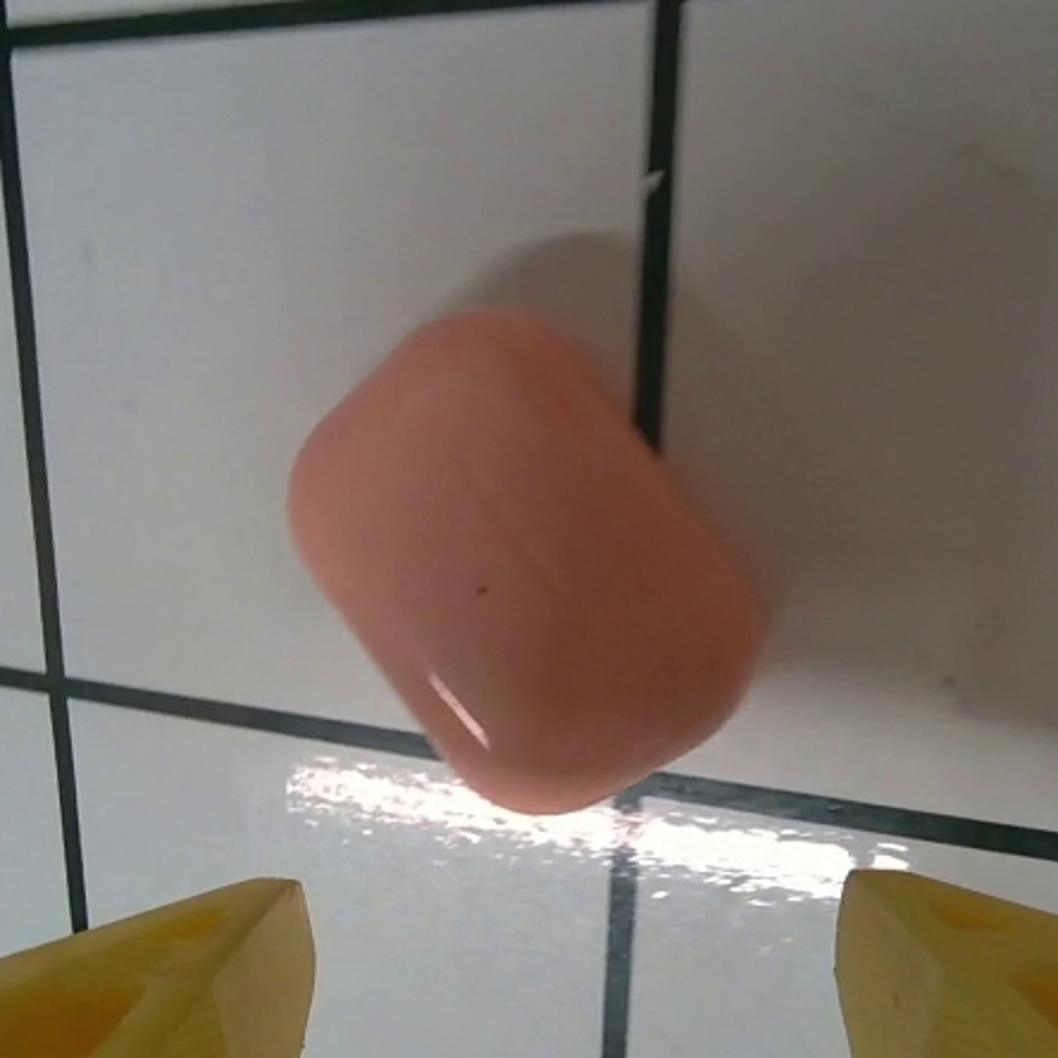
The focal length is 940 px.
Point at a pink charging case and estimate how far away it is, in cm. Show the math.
Position in the image: (523, 563)
Opposite edges: (373, 372), (671, 759)
Span in the image = √((671 - 373)² + (759 - 372)²) = 488 px
Physical span ≈ 5.8 cm
Distance = focal length · physical span / span in the image = 940 · 5.8 / 488 = 11.2 cm
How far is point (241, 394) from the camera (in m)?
0.14
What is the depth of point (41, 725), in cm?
16.2
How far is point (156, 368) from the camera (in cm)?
14.0
